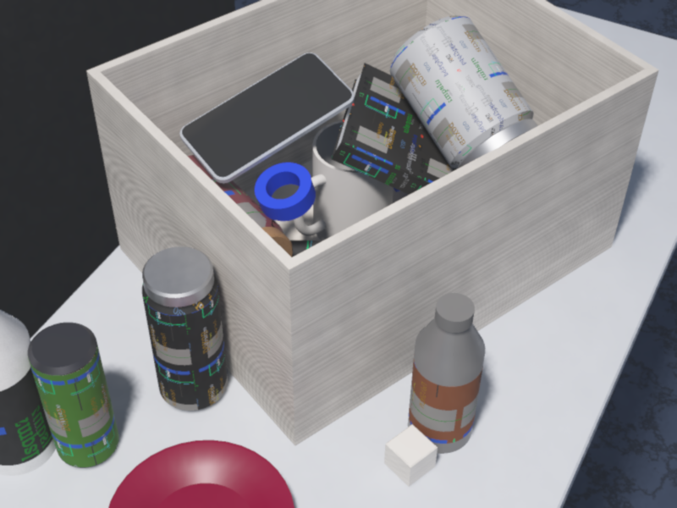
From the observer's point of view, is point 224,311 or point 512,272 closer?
point 224,311

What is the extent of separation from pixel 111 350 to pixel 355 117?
1.029ft

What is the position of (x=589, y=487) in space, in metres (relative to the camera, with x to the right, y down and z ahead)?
(0.447, 0.416, 1.929)

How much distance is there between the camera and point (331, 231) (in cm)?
108.2

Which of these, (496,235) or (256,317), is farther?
(496,235)

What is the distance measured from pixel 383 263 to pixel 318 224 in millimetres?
237

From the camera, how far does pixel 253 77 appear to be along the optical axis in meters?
1.061

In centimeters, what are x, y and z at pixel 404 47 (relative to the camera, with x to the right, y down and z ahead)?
(6.0, -18.7, 98.3)

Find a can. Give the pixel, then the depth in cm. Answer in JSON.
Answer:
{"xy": [74, 394], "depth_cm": 83.9}

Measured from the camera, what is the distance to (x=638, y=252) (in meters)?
1.100

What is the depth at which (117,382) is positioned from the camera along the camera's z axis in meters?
0.978

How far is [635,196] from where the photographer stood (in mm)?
1160

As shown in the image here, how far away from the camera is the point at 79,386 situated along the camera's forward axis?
2.744ft

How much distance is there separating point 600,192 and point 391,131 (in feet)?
0.671

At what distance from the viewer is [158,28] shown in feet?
5.017

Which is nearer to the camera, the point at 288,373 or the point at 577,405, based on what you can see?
the point at 288,373

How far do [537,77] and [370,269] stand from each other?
34.0cm

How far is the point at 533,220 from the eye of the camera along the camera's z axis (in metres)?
0.965
